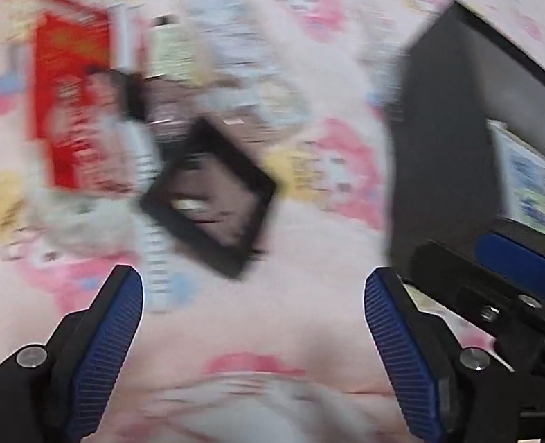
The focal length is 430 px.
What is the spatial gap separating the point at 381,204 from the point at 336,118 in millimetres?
79

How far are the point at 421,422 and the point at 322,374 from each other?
185mm

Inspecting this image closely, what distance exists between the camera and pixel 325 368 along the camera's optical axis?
0.254 metres

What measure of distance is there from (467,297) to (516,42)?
26.53 inches

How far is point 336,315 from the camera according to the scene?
26.3 cm

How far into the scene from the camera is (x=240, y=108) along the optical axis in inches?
11.57

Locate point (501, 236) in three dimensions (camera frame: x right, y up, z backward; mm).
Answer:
(112, -10, -188)

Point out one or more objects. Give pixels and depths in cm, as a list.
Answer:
- black box [440,157]: 29.7 cm

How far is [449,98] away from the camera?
1.001 ft

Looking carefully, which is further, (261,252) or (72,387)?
(261,252)

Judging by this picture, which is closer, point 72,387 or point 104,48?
point 72,387

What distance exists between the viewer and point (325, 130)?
0.325 metres

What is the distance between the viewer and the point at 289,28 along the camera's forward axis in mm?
356

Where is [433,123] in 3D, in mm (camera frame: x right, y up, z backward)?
(129, 75, -316)

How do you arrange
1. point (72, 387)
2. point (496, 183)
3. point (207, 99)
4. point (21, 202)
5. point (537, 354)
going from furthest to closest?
1. point (207, 99)
2. point (496, 183)
3. point (21, 202)
4. point (537, 354)
5. point (72, 387)

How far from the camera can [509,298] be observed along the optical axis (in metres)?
0.120

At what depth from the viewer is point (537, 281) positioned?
17.4 cm

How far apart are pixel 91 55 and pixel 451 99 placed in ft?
0.873
